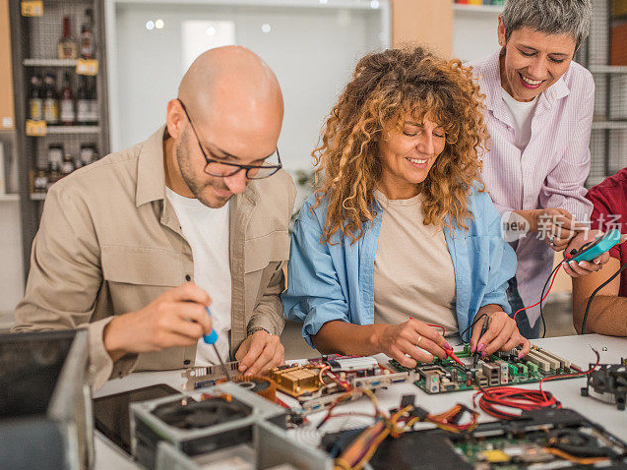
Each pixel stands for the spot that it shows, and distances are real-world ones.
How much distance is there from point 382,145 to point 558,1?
2.43ft

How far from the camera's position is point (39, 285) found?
1.41 metres

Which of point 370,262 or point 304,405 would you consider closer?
point 304,405

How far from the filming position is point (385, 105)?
1.69 m

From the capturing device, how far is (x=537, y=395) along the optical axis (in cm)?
128

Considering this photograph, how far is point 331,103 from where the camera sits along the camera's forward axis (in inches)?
173

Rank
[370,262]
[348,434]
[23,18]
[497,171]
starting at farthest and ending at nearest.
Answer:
[23,18] > [497,171] > [370,262] > [348,434]

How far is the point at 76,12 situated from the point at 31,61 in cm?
48

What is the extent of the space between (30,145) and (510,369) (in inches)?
137

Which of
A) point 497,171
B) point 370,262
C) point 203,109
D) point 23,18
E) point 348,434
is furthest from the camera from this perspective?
point 23,18

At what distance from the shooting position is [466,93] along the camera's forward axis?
1.80 meters

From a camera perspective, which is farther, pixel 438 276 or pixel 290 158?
pixel 290 158

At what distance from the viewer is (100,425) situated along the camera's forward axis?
46.4 inches

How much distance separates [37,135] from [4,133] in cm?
36

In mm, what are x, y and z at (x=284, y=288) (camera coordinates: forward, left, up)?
(1872, 86, -163)

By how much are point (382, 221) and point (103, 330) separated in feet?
2.99

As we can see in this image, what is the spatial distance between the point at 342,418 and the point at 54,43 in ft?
12.1

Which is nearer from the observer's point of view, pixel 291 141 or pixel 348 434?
pixel 348 434

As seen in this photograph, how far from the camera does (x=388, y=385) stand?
1340 millimetres

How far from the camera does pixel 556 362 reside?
1.42 metres

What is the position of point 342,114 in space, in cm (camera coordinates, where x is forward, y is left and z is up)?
(186, -9, 37)

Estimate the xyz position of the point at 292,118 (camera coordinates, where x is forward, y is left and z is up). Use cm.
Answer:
(428, 14, 81)

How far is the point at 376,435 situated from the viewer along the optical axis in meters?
0.99
